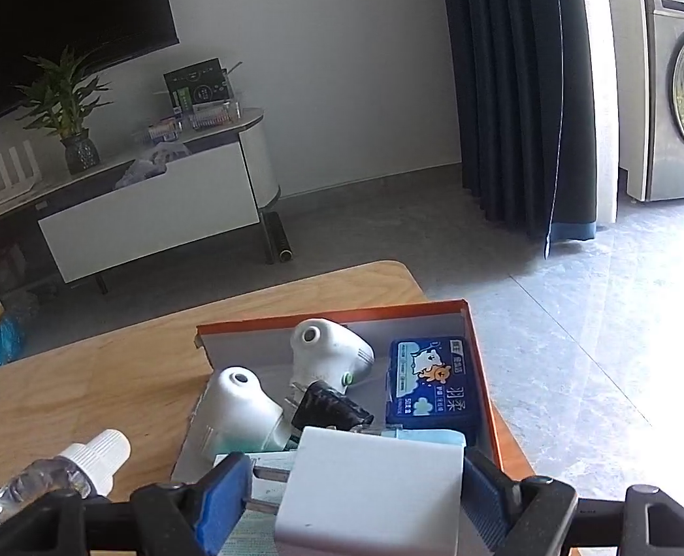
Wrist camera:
what depth is the white charger located at x=370, y=504 at
I need it in cm.

approximately 10.3 cm

What is the distance between the spot at x=382, y=513 and the white charger located at x=370, y=504, measured point to point in cm?

approximately 0.4 cm

For this image, is the camera closer to the spot at x=654, y=447 or not, when compared with the spot at x=72, y=21? Write 1 for yes and 0 for no.

1

Guess how far the spot at x=91, y=261 is from the lens. I need it in cm.

approximately 121.0 cm

i need the depth for the spot at x=155, y=249
I need it in cm.

approximately 124.2 cm

In this picture, how far from the camera is the spot at x=663, y=412 in cm?

approximately 71.3 cm

Depth reading at the spot at x=89, y=162 in cm?

approximately 130.0 cm

Tell me how far into the scene the spot at x=382, y=513 sits, measured from the camera. I need it in cm.

approximately 10.1 cm

